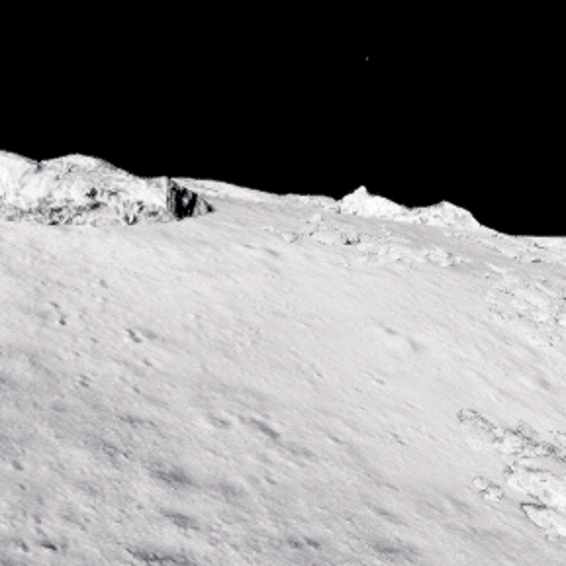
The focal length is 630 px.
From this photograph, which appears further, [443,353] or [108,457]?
[443,353]

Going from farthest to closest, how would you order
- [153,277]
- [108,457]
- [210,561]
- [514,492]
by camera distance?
1. [153,277]
2. [514,492]
3. [108,457]
4. [210,561]

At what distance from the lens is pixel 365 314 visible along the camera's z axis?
2325 cm

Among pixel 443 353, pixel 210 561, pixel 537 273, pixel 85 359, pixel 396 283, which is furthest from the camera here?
pixel 537 273

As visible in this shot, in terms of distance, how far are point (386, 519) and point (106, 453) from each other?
5453mm

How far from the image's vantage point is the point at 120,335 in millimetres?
17893

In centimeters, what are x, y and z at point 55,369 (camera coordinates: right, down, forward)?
(-493, 197, 1524)

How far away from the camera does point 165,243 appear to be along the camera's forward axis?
27.0 m

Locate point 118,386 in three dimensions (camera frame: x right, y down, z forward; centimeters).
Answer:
(-357, 238, 1509)

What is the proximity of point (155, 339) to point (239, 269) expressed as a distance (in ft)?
25.6

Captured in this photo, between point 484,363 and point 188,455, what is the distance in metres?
12.1

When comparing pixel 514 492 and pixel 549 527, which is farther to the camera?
pixel 514 492

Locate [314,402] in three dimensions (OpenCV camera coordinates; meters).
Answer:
(0.92, 3.17, 16.54)

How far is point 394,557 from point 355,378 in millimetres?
7521

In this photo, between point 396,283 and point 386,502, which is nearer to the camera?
point 386,502

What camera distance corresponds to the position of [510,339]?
23.3 meters

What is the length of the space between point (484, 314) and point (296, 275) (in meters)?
8.01

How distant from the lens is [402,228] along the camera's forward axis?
3874 cm

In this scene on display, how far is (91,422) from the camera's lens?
1330cm

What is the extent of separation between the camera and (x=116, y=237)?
1051 inches

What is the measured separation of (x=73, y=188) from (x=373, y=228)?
16.6 meters

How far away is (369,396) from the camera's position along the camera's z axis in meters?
17.4

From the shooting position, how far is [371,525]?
38.9 feet
